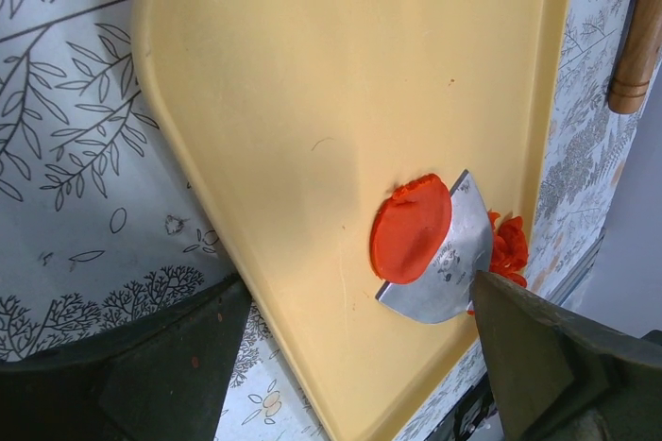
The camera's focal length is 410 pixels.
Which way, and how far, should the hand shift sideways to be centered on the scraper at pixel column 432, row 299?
right: 4.5 centimeters

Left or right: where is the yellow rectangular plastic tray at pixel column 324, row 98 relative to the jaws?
left

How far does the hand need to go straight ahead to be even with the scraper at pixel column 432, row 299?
4.7 centimeters

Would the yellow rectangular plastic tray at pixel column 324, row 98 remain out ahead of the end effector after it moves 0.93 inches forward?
yes

